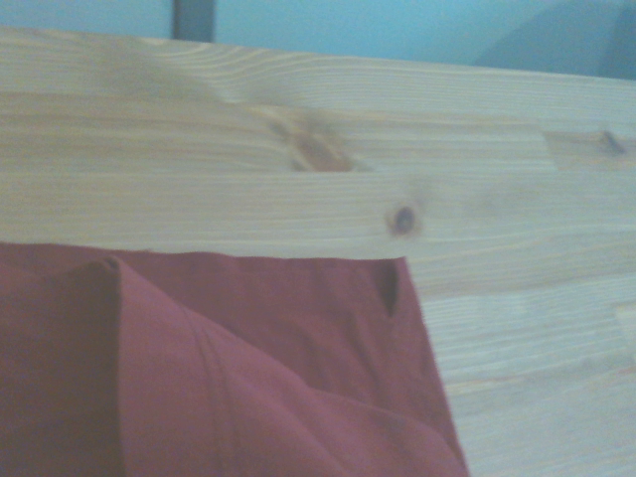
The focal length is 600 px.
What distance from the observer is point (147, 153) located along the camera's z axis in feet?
0.985

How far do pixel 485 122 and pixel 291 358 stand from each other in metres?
0.225

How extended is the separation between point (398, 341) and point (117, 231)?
14.3 centimetres

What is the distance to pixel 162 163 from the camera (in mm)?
300

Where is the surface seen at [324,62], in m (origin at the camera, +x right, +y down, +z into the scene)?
(0.006, -0.115, 0.378)

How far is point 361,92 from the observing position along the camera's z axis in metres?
0.376

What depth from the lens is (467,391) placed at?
0.973 ft

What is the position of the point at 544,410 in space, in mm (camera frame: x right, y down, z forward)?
(116, 84, 307)

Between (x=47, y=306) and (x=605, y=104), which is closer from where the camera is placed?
(x=47, y=306)

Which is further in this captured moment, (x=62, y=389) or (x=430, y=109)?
(x=430, y=109)

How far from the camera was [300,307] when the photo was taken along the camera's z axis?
11.26 inches

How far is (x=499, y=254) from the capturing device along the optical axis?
1.144 feet

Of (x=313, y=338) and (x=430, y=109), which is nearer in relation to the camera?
(x=313, y=338)

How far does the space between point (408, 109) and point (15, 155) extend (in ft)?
0.748

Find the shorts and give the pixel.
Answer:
(229, 368)

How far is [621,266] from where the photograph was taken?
1.246 ft

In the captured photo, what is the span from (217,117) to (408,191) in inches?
4.58

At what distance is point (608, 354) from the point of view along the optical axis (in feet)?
1.116
